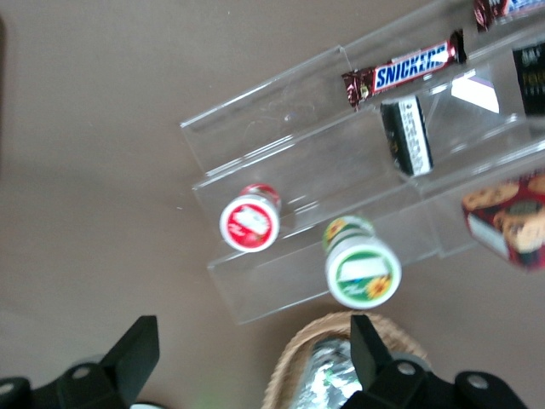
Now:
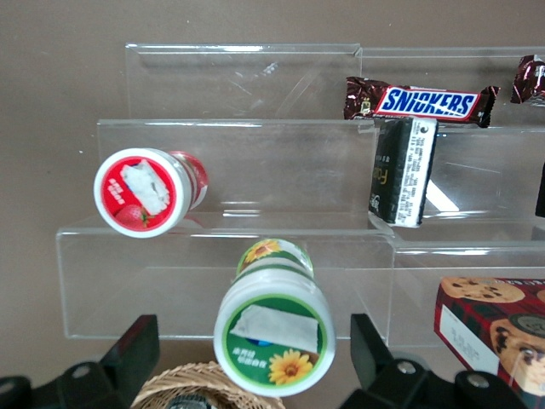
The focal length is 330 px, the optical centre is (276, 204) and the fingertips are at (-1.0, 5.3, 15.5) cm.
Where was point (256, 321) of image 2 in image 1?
[350, 270]
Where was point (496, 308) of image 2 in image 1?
[497, 206]
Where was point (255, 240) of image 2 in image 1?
[327, 223]
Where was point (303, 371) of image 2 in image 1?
[386, 285]
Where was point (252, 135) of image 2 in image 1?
[294, 153]
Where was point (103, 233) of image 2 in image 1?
[237, 256]
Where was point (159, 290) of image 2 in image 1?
[281, 276]
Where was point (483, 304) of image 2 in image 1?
[489, 207]
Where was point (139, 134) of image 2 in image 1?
[221, 184]
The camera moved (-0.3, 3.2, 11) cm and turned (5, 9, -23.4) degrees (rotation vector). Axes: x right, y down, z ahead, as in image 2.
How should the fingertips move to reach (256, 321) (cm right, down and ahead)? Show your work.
Match in image 1: (350, 270)
Lens distortion: small
With the camera's turn undone = (350, 270) rotated by (-5, -9, 23.4) degrees = (261, 312)
Shift in y = 312 − 321 = -9 px, too small to triangulate
Depth by eye ≈ 14.2 cm
Right of the camera = (x − centre x) × depth ÷ focal length = (256 − 276) × 14.2 ÷ 330 = -0.9 cm
Down from the camera = (y − centre y) × depth ÷ focal length = (321 − 204) × 14.2 ÷ 330 = 5.0 cm
Offset = (right, down, depth) − fingertips = (-0.9, 5.0, 14.2) − (-1.0, 5.3, 15.5) = (0.1, -0.3, -1.3) cm
Between the fingers? yes
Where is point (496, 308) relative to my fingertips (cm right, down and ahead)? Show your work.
Match in image 1: (497, 206)
Lens distortion: small
With the camera's turn undone = (497, 206) rotated by (-5, -9, 23.4) degrees = (410, 305)
Shift in x = 410 − 496 = -86 px
Pixels from centre = 410 − 276 = 134 px
Depth = (focal length × move right − pixels from centre × move ahead) ÷ shift = (330 × (-0.3) − 134 × 11) ÷ (-86) = (-99 − 1474) ÷ (-86) = -1573 ÷ (-86) = 18.3 cm
Right of the camera ≈ 12.4 cm
Down from the camera ≈ 5.8 cm
Offset = (right, down, depth) − fingertips = (12.4, 5.8, 18.3) − (-1.0, 5.3, 15.5) = (13.4, 0.5, 2.8) cm
Between the fingers? no
